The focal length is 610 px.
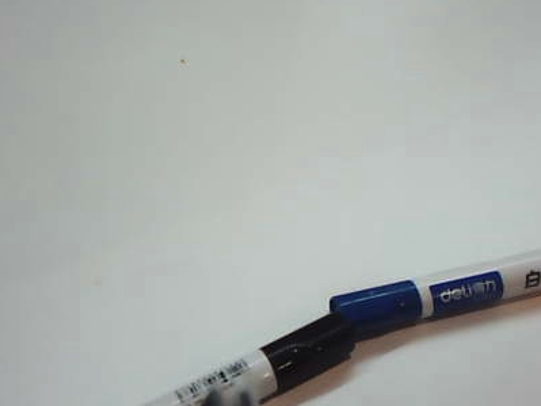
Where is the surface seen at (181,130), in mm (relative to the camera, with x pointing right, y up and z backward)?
(-46, 38, -318)

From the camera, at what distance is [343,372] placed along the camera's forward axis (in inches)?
8.50

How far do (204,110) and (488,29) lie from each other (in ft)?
0.66

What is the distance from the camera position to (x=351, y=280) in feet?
0.80

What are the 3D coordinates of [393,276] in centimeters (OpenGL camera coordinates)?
(4.9, -2.9, -24.6)

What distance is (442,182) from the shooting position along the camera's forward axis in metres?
0.29

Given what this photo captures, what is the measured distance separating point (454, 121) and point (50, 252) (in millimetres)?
208

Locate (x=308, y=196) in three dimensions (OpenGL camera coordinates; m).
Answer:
(0.017, 0.003, -0.281)

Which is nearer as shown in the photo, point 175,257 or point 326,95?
point 175,257

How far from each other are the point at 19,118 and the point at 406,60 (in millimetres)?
222

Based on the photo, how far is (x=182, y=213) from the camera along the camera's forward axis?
0.900 ft

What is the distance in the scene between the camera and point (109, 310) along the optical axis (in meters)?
0.24

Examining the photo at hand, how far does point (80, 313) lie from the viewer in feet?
0.78

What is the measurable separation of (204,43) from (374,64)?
0.352 feet

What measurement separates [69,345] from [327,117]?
17.3 cm

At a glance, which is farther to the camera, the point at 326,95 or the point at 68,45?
the point at 68,45

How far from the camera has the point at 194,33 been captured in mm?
393

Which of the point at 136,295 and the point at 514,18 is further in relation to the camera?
the point at 514,18

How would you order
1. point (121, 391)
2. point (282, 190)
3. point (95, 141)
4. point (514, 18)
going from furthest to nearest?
point (514, 18), point (95, 141), point (282, 190), point (121, 391)

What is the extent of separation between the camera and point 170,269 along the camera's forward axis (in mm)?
251

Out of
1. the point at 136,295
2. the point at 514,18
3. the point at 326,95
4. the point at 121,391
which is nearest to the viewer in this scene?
the point at 121,391

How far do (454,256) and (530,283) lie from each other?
32mm

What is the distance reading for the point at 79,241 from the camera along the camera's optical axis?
0.862 ft
